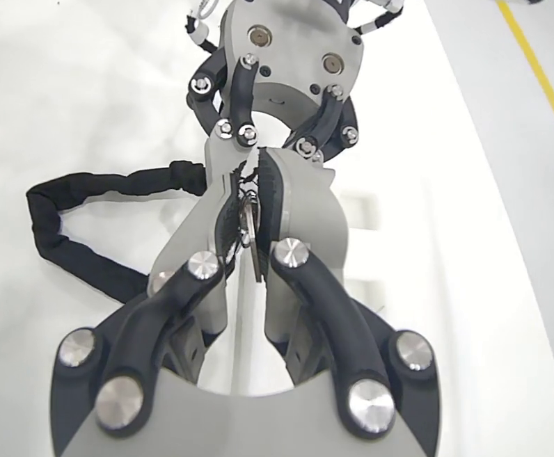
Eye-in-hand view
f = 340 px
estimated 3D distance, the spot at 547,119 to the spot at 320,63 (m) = 1.967
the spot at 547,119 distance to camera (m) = 1.576
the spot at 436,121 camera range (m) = 0.442
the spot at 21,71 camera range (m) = 0.301
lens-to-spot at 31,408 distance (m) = 0.262
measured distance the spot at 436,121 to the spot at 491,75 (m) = 1.484
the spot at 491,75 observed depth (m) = 1.537
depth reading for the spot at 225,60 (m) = 0.149
